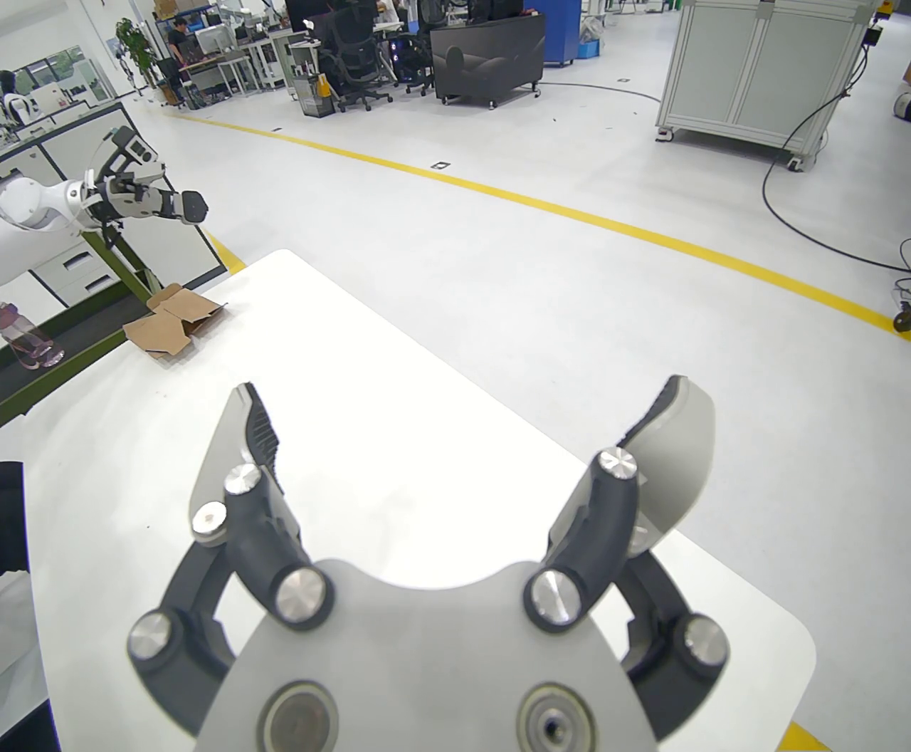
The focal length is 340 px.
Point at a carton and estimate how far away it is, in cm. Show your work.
Location: (178, 312)
Opposite edges: (142, 349), (195, 293)
Size in pixels = √((195 − 142)² + (349 − 293)²) = 77 px
Actual size ≈ 13.5 cm
Distance from the camera = focal length × actual size ÷ size in pixels = 340 × 13.5 ÷ 77 = 59.6 cm
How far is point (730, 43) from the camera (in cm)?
185.1
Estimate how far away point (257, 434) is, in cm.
9.9
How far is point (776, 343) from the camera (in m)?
1.157
